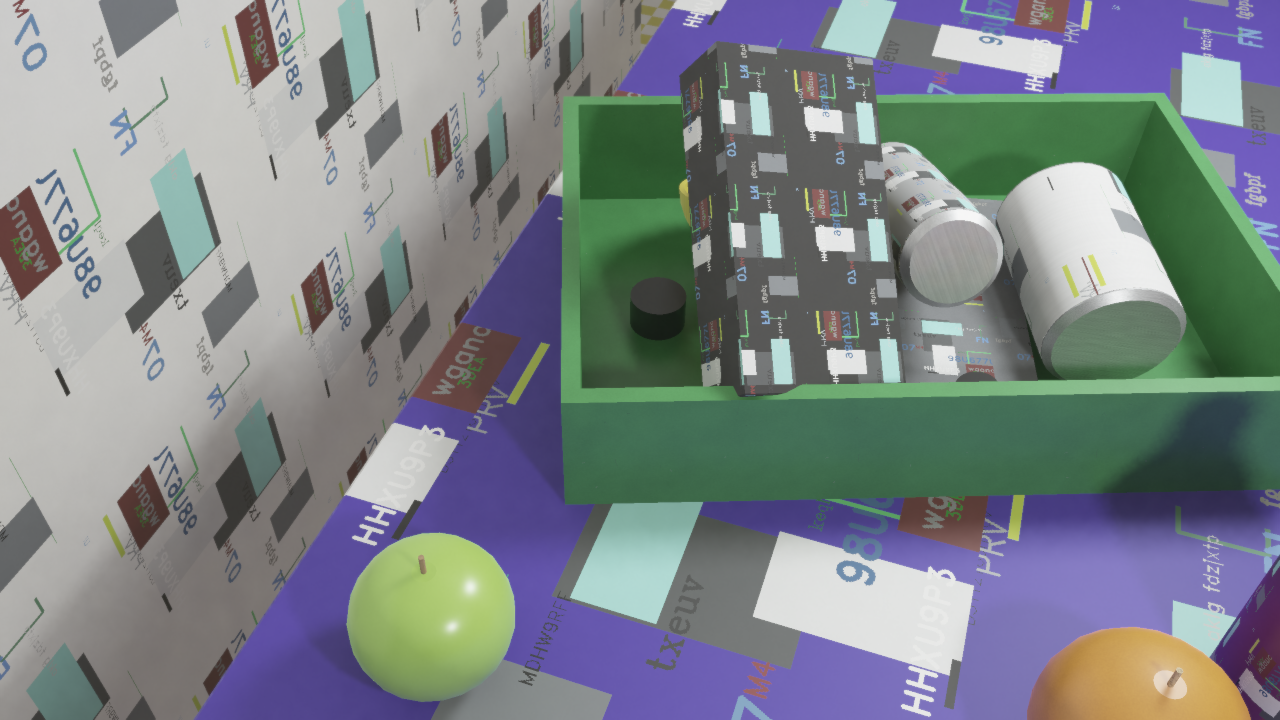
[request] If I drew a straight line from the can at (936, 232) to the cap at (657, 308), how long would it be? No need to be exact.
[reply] About 16 cm.
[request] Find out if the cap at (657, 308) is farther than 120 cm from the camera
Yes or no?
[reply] No.
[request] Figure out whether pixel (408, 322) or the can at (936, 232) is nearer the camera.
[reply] The can at (936, 232).
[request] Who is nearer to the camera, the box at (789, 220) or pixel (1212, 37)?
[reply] The box at (789, 220).
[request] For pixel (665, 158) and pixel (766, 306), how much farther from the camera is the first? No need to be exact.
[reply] About 20 cm.
